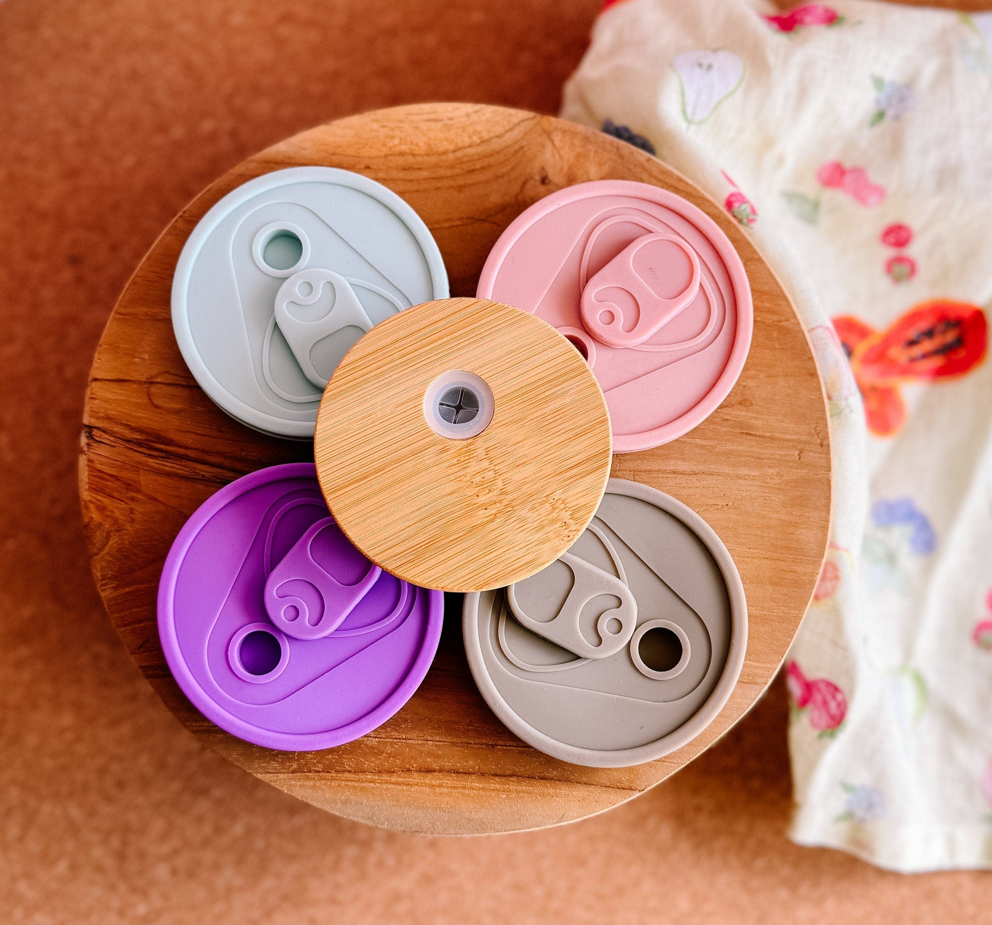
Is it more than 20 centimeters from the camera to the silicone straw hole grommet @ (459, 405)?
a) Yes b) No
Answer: a
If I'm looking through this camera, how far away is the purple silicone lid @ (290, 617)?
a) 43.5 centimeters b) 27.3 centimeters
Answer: b
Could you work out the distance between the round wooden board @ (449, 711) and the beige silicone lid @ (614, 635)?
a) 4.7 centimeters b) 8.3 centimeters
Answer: a
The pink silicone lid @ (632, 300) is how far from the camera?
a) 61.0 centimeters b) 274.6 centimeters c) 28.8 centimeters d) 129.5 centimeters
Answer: c
